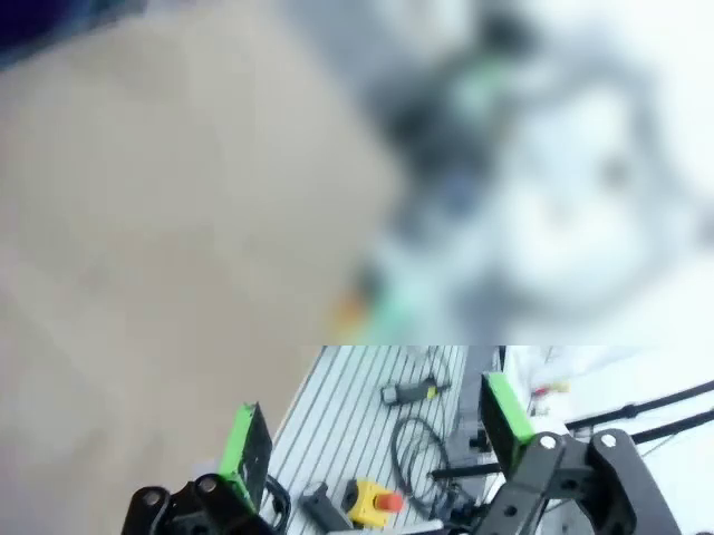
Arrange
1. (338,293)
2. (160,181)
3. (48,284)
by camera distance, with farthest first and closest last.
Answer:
1. (338,293)
2. (160,181)
3. (48,284)

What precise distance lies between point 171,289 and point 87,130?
195mm

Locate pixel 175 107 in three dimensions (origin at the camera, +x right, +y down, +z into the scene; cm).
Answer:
(-21.3, -20.5, 43.1)

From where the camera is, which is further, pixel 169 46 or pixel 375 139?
pixel 375 139

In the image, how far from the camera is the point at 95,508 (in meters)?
0.260

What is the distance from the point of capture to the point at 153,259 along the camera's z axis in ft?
1.219

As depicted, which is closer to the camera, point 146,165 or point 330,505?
point 146,165

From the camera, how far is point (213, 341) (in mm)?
401

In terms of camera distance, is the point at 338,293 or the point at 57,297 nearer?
the point at 57,297

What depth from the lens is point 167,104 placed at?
0.425m

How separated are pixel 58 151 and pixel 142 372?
236mm

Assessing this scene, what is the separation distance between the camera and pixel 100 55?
1.178 ft

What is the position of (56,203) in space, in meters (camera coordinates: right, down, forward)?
(-0.278, -0.069, 0.307)

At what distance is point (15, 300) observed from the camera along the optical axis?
259 mm

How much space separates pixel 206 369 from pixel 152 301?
0.088 m

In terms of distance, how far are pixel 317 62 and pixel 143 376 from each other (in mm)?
596

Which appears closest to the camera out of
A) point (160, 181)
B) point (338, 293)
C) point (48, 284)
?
point (48, 284)

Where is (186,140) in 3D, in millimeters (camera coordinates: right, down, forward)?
(-194, -161, 435)

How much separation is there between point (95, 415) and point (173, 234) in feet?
0.654

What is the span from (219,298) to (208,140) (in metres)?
0.197

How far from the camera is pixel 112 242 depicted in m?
0.341

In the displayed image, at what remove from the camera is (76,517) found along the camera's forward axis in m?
0.243

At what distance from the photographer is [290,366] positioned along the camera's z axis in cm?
46.5
